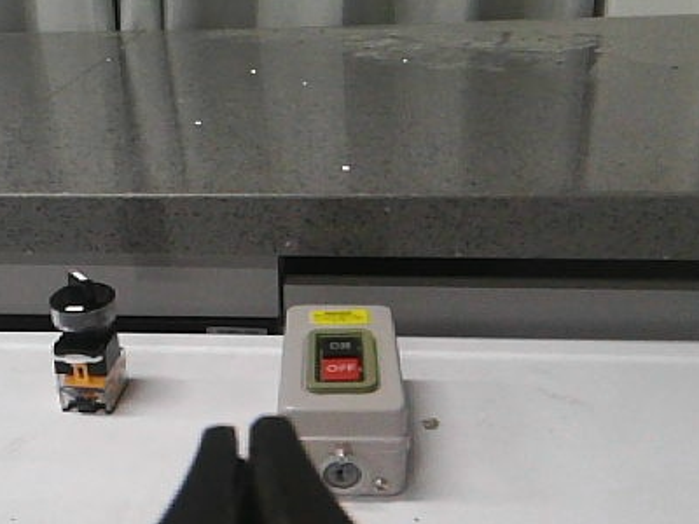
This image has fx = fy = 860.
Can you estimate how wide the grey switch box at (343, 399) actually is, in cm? My estimate is 6cm.
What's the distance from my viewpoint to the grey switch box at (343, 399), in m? About 0.38m.
